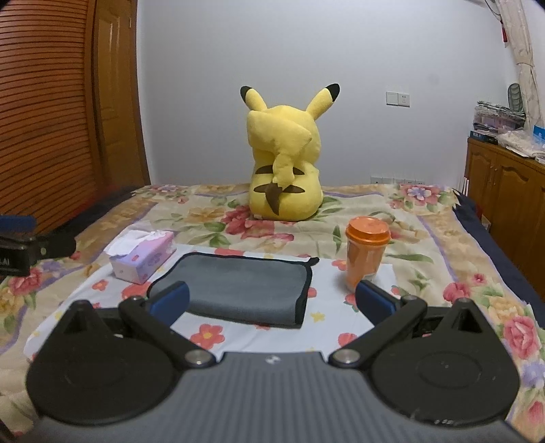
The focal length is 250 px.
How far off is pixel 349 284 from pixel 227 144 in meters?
1.59

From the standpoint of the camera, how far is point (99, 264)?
58.2 centimetres

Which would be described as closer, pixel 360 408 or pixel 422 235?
pixel 360 408

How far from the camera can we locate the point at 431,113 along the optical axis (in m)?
1.41

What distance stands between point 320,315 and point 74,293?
0.55m

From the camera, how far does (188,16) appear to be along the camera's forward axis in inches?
54.14

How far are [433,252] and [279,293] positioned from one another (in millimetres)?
445

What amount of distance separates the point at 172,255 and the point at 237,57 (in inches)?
60.71

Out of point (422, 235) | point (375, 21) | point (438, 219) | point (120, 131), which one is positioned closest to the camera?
point (422, 235)

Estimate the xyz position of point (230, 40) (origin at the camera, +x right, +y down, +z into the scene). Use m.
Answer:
(-0.313, -1.311, 1.443)

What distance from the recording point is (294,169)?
2.550 ft

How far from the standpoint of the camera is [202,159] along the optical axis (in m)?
1.89

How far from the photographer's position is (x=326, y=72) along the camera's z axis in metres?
1.46

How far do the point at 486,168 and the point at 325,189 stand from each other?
1223 millimetres

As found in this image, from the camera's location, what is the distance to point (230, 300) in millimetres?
432

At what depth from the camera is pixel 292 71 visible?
1495 mm

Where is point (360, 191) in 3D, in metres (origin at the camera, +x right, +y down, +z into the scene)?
(0.352, -0.130, 0.980)

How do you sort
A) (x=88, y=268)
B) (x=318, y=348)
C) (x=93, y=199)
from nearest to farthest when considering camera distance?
(x=318, y=348)
(x=88, y=268)
(x=93, y=199)

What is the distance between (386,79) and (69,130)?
1.83 meters

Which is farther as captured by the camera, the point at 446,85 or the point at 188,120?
the point at 188,120

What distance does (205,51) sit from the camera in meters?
1.50

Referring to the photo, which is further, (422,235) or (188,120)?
(188,120)

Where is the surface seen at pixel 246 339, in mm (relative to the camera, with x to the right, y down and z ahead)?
(-44, 188, 375)
